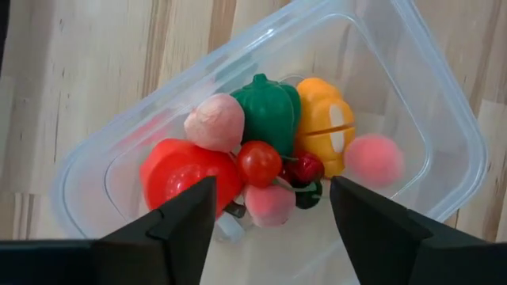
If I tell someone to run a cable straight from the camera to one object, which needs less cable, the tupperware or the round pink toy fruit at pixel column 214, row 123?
the round pink toy fruit
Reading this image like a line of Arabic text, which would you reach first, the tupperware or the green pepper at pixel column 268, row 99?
the tupperware
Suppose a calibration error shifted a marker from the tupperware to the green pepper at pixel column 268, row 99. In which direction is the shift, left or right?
left
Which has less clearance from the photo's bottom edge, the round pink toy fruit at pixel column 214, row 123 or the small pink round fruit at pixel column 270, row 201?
the small pink round fruit
